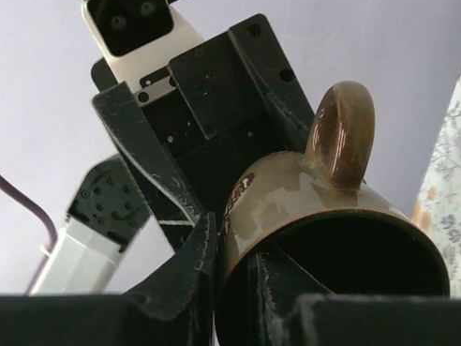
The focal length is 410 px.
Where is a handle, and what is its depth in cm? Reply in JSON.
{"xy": [343, 126], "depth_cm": 10.8}
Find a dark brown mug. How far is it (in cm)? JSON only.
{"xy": [304, 205], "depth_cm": 10.8}
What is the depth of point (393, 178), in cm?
59.9
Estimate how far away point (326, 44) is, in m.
0.53
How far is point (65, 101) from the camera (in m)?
0.59
